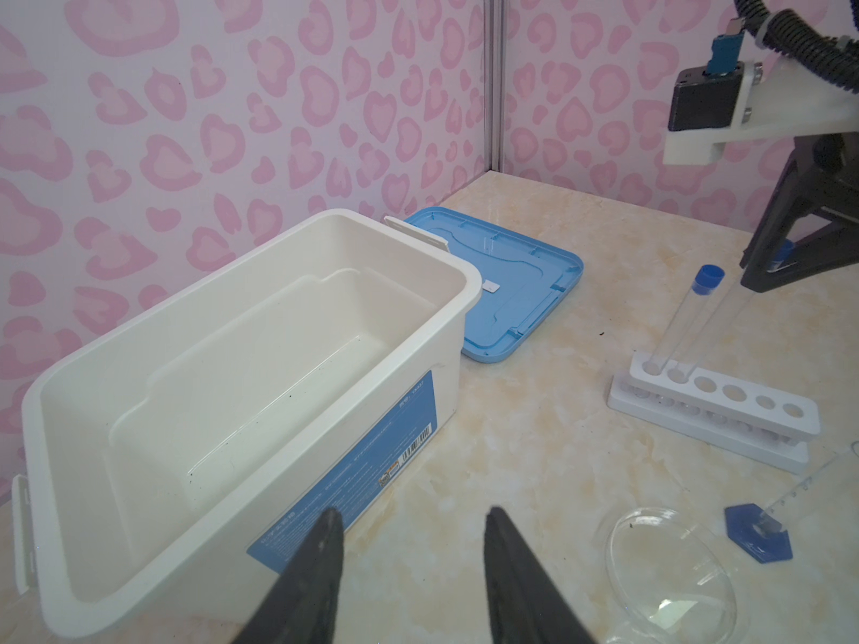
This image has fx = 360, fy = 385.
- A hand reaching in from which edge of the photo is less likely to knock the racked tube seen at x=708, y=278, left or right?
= left
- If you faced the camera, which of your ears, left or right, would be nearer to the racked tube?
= left
